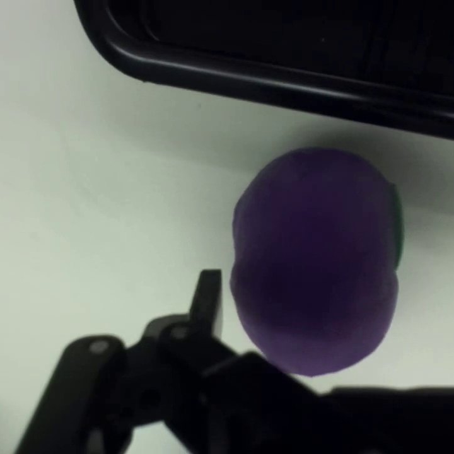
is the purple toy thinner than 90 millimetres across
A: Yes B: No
A

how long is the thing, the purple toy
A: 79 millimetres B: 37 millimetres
A

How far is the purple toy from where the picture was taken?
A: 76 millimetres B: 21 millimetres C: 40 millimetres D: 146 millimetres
D

